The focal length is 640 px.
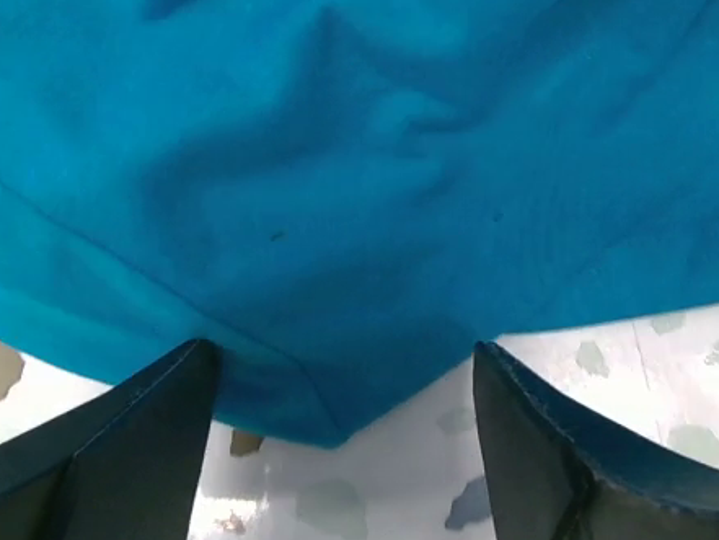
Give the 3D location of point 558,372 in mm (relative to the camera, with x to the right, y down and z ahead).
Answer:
(51, 26, 161)

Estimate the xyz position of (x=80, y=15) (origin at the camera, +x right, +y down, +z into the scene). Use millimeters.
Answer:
(-65, -59, 147)

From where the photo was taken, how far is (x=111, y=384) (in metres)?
0.162

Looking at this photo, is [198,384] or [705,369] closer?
[198,384]

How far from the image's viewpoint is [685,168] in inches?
6.11

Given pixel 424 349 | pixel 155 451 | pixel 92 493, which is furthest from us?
pixel 424 349

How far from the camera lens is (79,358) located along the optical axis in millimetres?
161

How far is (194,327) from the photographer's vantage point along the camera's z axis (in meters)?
0.154

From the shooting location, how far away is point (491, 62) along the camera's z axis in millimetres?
147

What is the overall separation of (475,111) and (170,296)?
8.5cm

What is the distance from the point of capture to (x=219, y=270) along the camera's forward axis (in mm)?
151

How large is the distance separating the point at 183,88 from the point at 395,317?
0.239 ft

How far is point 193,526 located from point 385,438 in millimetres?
54

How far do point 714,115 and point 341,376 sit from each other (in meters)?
0.114

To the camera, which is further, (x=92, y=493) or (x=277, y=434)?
(x=277, y=434)

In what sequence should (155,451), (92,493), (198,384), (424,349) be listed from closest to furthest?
(92,493), (155,451), (198,384), (424,349)

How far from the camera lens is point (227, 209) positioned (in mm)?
150

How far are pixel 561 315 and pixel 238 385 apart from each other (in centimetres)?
8.2

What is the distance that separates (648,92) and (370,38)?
0.230ft

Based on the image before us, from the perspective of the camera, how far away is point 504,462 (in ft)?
0.386

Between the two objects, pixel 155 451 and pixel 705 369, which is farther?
pixel 705 369

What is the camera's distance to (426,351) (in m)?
0.158

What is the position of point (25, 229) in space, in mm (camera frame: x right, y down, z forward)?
(-78, -10, 150)
